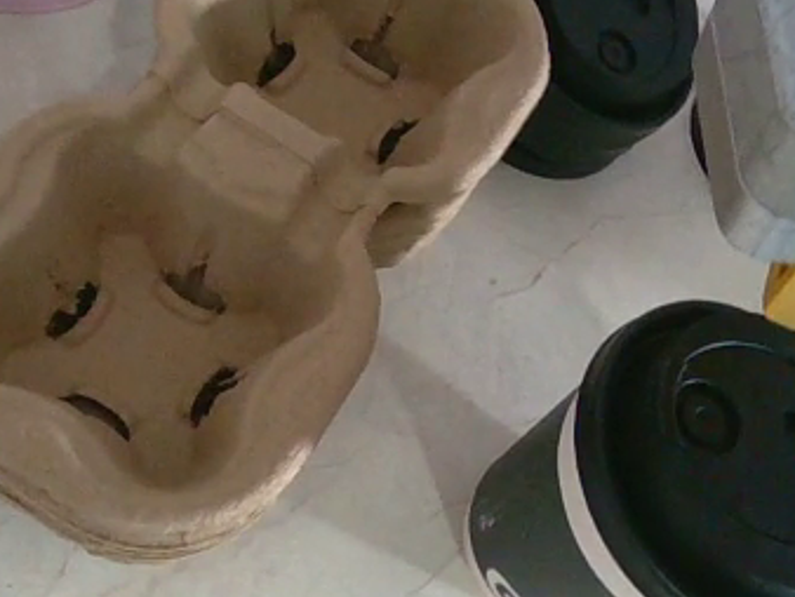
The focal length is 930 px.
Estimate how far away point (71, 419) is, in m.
0.216
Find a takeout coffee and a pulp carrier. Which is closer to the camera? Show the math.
Takeout coffee: at (718, 471), depth ≈ 21.1 cm
Pulp carrier: at (151, 341), depth ≈ 26.8 cm
Comparison: 21.1 < 26.8
Answer: takeout coffee
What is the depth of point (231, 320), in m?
0.274
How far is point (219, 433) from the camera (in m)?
0.238
